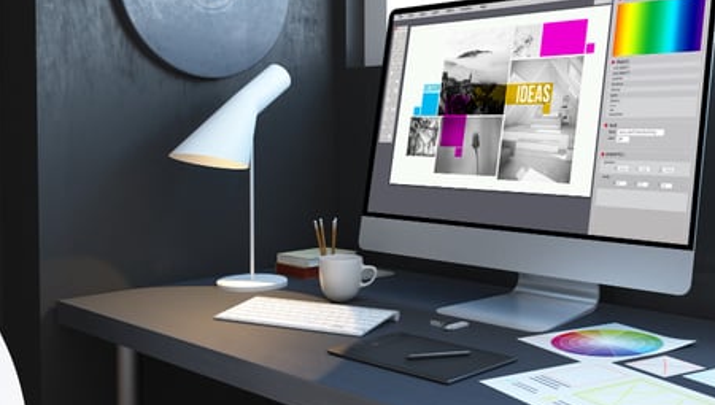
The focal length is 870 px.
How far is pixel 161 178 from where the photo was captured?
183 centimetres

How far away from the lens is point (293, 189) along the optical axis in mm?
2077

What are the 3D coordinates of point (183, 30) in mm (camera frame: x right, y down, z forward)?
(-360, -356, 1828)

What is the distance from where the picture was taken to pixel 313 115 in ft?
6.93

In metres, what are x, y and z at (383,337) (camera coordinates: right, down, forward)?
(0.04, 0.20, 1.32)

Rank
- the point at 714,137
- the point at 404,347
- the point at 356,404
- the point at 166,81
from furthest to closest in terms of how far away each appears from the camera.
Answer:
the point at 166,81, the point at 714,137, the point at 404,347, the point at 356,404

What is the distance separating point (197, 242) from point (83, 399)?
0.40 m

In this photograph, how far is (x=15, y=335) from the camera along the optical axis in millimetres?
1719

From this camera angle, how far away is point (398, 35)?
1.71 meters

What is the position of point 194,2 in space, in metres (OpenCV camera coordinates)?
(-0.34, -0.42, 1.84)

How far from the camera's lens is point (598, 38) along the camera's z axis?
4.56ft

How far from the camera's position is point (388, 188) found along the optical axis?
5.52 feet

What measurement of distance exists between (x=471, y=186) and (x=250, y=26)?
0.70 m

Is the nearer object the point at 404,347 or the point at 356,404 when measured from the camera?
the point at 356,404

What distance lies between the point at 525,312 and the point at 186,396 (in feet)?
2.59

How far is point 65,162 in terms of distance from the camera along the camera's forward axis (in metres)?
1.68

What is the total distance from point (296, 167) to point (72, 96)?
22.5 inches

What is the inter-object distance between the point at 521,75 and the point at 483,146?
0.14 meters

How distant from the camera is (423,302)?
1.61 meters

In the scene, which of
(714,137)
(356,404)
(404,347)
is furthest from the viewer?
(714,137)

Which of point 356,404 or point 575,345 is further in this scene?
point 575,345

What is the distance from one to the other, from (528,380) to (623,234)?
34 cm
